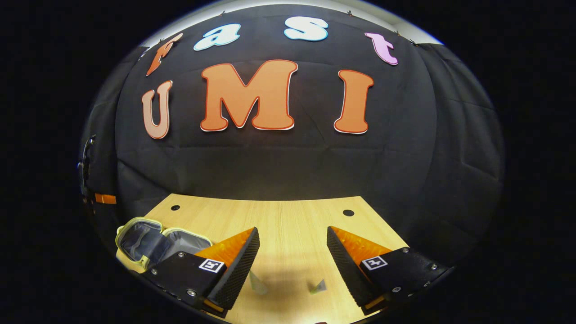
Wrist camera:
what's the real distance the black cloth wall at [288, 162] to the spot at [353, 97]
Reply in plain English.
About 40 centimetres apart.
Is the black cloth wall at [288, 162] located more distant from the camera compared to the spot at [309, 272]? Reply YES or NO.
YES.
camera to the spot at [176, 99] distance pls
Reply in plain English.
Around 40 centimetres.
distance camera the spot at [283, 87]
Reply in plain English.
The spot at [283, 87] sits about 43 centimetres away.
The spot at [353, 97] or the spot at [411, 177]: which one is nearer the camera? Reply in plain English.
The spot at [353, 97] is closer.
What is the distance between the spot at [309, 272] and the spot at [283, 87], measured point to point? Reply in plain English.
About 67 centimetres.
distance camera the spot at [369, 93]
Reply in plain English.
The depth is 46 centimetres.
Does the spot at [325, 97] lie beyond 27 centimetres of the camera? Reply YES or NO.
YES.
